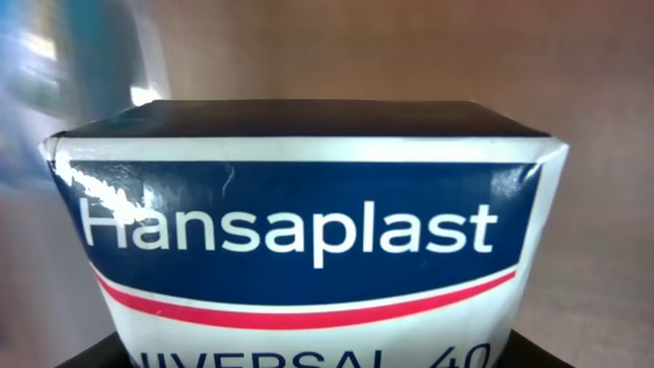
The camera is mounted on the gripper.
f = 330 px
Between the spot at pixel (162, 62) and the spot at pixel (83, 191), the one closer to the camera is the spot at pixel (83, 191).
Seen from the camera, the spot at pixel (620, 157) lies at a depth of 159 millimetres.
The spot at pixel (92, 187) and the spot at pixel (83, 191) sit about 2 millimetres from each other.
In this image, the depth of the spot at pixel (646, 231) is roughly 166 millimetres.
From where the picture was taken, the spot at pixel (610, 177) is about 162 millimetres away.
